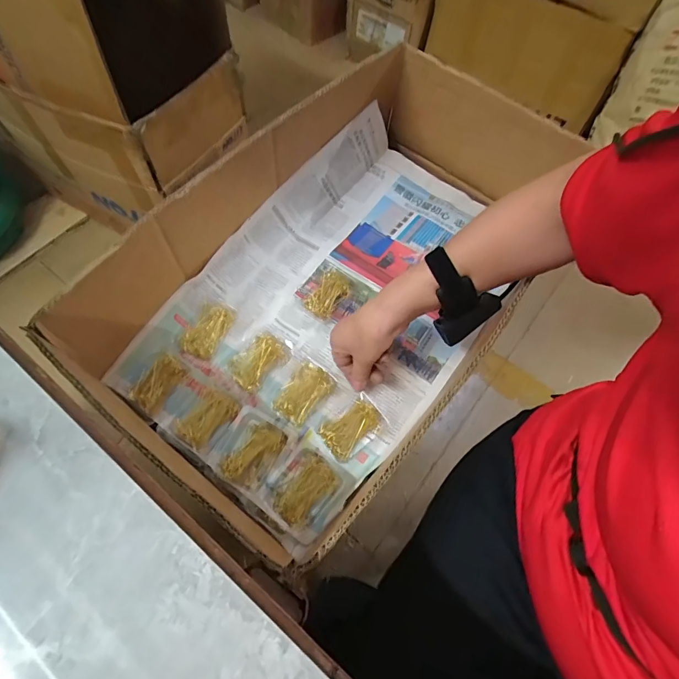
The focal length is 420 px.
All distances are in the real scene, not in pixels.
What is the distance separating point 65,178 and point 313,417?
1055mm

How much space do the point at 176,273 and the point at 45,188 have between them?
1160mm

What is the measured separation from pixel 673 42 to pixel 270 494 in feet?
4.51

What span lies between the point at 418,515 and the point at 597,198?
33.98 inches

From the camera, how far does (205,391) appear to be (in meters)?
0.52

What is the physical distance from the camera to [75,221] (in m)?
1.35

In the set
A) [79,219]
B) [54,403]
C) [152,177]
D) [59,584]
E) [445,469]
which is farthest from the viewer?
[79,219]

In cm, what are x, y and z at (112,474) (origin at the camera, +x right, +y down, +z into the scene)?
(-14.0, 8.3, 25.9)

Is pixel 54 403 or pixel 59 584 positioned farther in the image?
pixel 54 403

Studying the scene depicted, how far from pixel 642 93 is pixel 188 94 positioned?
3.742 ft

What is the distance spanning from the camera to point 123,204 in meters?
1.08

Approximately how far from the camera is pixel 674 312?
8.27 inches

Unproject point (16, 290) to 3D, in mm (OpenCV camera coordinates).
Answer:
(-935, -143, 1220)

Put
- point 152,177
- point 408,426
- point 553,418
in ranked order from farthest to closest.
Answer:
point 152,177 → point 408,426 → point 553,418

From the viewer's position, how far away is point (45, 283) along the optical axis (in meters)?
1.24

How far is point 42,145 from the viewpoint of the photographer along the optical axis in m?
1.01

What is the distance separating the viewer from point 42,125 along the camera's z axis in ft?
3.05

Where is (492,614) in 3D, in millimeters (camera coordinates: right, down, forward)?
(140, 252, 386)

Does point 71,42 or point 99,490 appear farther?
point 71,42

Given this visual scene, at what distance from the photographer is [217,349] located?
55.2 centimetres

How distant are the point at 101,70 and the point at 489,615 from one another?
38.41 inches

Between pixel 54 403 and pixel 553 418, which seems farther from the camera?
pixel 553 418

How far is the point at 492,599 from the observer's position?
0.39 meters
